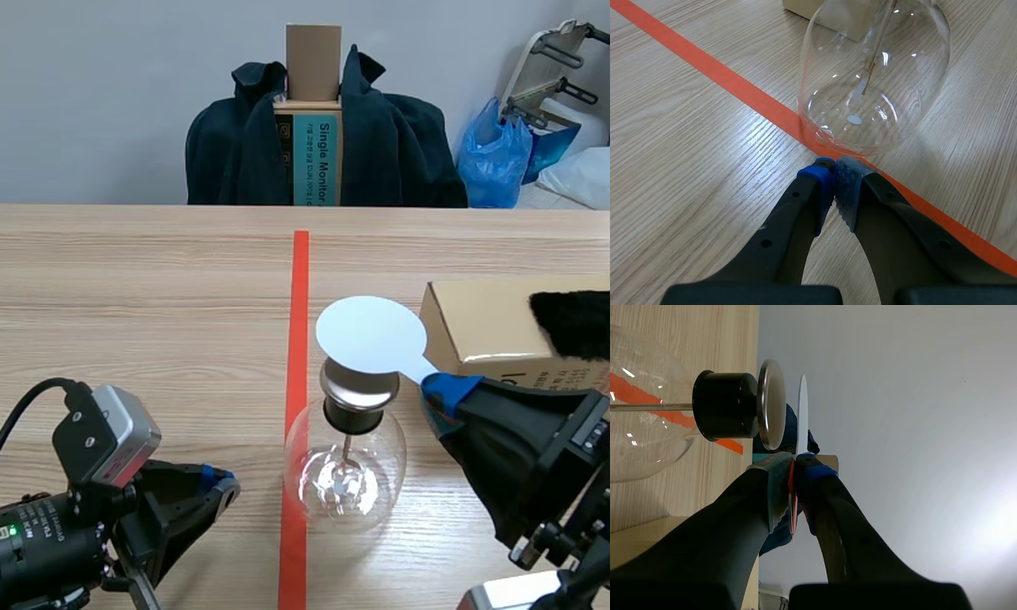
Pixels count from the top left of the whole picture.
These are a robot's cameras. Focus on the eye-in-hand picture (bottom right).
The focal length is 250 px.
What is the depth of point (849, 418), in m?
1.13
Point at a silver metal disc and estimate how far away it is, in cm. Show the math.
Location: (773, 403)
Endpoints: (771, 359), (771, 449)
Size in pixels = 449 − 359 = 90 px
True size ≈ 4.9 cm
Distance = focal length × true size / size in pixels = 250 × 4.9 / 90 = 13.6 cm
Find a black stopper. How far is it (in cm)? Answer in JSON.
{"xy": [724, 405], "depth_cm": 12.4}
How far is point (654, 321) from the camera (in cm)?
26.5
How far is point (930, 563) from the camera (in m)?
1.75
